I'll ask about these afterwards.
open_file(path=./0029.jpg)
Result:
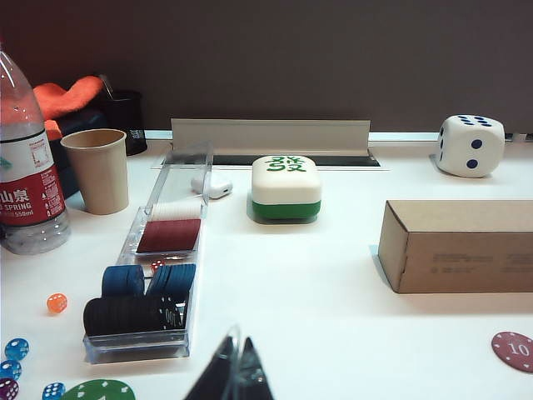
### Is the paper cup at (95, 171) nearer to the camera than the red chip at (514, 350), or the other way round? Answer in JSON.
{"result": "red chip"}

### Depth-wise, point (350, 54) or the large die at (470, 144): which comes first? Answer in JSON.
{"result": "large die at (470, 144)"}

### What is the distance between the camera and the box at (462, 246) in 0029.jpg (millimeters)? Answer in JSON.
{"result_mm": 338}

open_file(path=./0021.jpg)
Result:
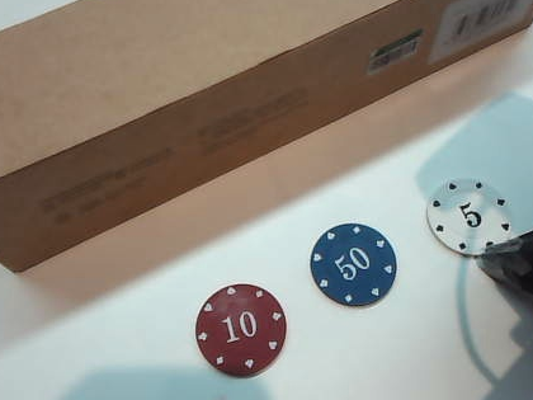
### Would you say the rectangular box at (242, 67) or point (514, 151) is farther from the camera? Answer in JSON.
{"result": "point (514, 151)"}

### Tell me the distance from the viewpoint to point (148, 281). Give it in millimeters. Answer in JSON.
{"result_mm": 256}

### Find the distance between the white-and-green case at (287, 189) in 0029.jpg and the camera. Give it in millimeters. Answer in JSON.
{"result_mm": 447}

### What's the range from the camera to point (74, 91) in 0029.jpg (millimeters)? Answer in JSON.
{"result_mm": 602}

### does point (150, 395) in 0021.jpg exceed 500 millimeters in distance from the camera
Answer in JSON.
{"result": false}

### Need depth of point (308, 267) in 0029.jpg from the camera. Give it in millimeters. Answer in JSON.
{"result_mm": 394}

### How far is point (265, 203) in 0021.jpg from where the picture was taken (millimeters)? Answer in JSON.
{"result_mm": 271}

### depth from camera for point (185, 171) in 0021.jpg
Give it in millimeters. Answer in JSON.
{"result_mm": 259}

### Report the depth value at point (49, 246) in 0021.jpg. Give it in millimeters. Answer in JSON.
{"result_mm": 254}

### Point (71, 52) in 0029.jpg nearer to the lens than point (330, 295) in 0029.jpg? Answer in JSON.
{"result": false}

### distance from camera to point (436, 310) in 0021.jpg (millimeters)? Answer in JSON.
{"result_mm": 249}

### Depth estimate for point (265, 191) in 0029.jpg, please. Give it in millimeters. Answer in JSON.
{"result_mm": 448}

